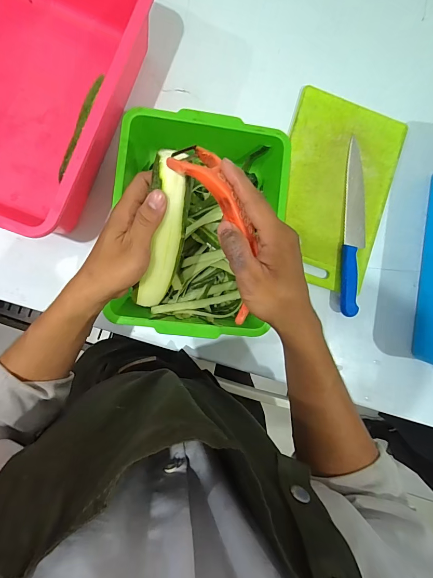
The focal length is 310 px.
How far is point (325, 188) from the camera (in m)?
0.542
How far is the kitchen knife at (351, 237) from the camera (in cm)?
54.2
